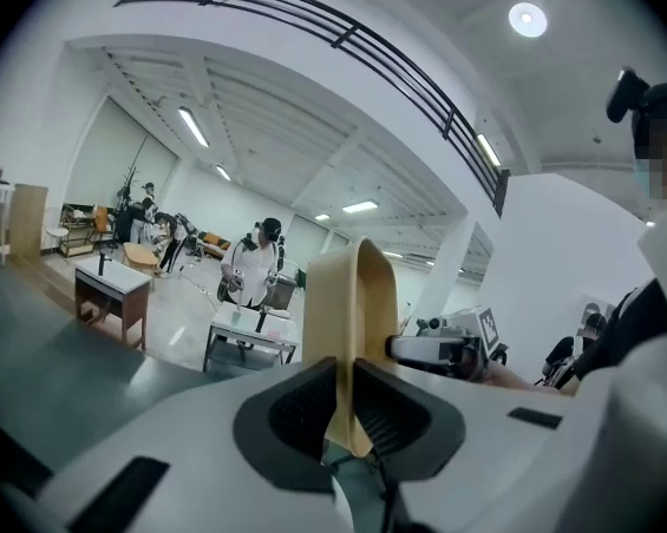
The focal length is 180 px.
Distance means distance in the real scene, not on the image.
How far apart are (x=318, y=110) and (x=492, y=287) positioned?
3.071 meters

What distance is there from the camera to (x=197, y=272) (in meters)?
3.578

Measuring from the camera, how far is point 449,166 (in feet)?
4.935

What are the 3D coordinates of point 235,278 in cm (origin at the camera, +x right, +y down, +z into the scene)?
(-79.2, 9.5, 134.8)

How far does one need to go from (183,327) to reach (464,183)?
3.765 metres

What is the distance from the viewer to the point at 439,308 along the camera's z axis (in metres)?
1.772

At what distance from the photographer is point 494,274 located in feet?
6.443

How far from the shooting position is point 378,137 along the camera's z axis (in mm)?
1352

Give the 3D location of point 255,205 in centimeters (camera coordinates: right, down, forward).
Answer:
(-237.0, -185.9, 510.3)

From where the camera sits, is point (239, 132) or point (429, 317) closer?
point (429, 317)

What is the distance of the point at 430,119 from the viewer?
1.526 metres

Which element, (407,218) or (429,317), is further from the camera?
(407,218)

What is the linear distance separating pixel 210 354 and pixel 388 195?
3.188 m

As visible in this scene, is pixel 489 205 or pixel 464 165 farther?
pixel 489 205

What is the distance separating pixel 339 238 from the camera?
539.7 centimetres

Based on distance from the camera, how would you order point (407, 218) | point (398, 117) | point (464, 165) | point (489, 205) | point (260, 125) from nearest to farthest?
point (398, 117) < point (464, 165) < point (489, 205) < point (260, 125) < point (407, 218)

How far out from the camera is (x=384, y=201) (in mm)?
3164

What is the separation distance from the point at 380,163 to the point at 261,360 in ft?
8.549

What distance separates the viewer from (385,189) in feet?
8.935

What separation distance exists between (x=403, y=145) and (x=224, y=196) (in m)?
5.248

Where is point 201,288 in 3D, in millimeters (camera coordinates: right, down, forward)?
(-2545, 395, 3000)

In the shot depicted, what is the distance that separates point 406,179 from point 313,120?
1404 mm

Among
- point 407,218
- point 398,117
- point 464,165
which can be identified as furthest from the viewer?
point 407,218
